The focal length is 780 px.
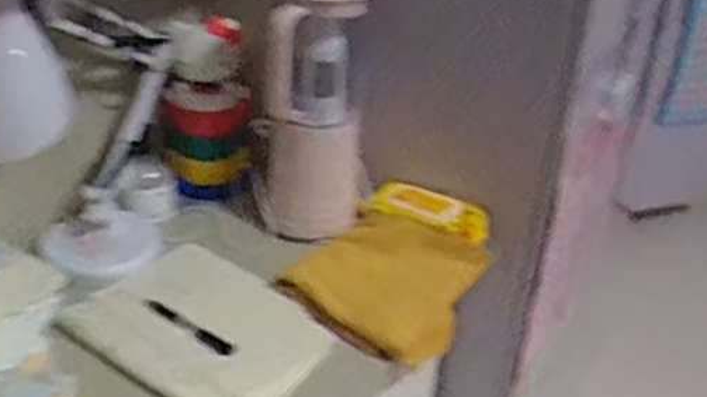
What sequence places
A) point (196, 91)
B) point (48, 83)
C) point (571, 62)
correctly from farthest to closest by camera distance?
point (196, 91), point (571, 62), point (48, 83)

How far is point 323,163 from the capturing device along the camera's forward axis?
1.050 meters

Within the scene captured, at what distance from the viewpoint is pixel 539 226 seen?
1.146m

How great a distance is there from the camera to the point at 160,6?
1.097 m

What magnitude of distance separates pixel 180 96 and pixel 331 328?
423 mm

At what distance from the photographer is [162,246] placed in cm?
104.1

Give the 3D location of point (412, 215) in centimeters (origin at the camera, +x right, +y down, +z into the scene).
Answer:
(8.2, 2.3, 108.3)

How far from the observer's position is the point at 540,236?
115.8cm

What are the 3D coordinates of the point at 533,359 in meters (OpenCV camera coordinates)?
(0.303, 0.271, 1.321)

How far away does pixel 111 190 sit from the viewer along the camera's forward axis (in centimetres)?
105.4

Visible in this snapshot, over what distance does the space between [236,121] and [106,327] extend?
1.265 feet

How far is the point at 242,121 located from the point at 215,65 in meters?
0.089

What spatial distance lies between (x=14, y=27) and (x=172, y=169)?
402 millimetres

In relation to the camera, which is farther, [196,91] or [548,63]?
[196,91]

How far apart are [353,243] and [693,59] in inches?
63.03

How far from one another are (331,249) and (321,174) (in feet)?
0.336

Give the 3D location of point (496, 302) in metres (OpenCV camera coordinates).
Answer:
(0.234, 0.170, 1.282)

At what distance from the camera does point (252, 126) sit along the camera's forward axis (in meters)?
1.140

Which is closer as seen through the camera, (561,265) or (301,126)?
(301,126)

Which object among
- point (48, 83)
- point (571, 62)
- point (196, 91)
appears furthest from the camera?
point (196, 91)

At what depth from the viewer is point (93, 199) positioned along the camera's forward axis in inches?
40.69

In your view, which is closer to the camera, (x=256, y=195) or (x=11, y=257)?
(x=11, y=257)

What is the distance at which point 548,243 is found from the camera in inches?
45.75
